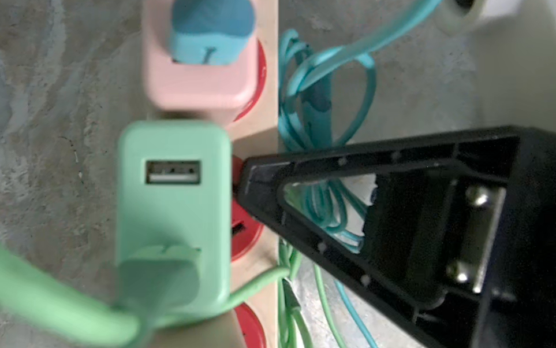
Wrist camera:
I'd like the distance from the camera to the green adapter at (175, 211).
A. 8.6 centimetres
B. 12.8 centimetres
A.
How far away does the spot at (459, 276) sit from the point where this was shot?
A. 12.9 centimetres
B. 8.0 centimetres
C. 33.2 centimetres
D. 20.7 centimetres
A.
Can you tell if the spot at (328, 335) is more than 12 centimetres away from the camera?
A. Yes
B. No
A.
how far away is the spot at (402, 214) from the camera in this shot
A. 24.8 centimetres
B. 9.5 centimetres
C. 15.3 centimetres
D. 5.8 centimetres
C.
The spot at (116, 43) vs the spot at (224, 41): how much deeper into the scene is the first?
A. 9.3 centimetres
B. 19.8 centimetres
A.
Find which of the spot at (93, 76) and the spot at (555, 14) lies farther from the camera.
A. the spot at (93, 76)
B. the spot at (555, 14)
A.
